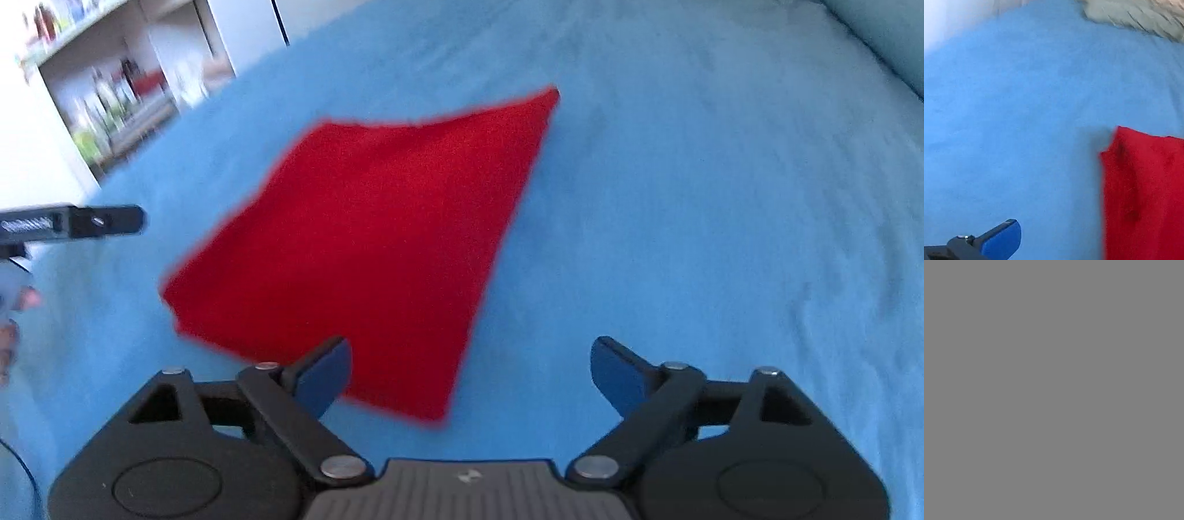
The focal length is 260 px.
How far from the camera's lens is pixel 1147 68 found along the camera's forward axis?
61.7 cm

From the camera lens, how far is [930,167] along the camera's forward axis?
11.07 inches

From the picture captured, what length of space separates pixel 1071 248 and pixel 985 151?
0.523 ft

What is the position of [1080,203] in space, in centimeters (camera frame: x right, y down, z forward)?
(2.7, 7.6, 26.2)

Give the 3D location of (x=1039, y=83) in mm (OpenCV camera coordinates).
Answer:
(-27, -83, 470)

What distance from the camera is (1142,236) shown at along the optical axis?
0.219 m

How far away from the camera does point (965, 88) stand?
1.413 ft

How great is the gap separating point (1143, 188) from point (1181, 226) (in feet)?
0.196

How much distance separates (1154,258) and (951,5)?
98.6 cm

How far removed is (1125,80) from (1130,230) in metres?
0.373

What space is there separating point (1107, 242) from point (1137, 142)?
149mm

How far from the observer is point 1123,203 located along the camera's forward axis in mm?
261

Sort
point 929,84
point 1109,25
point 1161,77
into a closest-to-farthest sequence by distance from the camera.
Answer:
point 929,84, point 1161,77, point 1109,25

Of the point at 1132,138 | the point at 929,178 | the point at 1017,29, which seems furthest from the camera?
the point at 1017,29

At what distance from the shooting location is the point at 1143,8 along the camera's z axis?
39.76 inches

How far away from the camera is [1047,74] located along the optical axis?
0.506m

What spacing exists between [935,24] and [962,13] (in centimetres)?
19.3

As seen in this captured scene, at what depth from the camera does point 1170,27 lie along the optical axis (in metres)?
0.971

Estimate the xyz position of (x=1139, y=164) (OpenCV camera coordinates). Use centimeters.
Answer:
(10.2, 4.0, 29.7)

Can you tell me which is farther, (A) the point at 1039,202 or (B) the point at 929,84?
(B) the point at 929,84

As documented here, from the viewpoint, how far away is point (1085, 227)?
0.780ft

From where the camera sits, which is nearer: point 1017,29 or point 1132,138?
point 1132,138
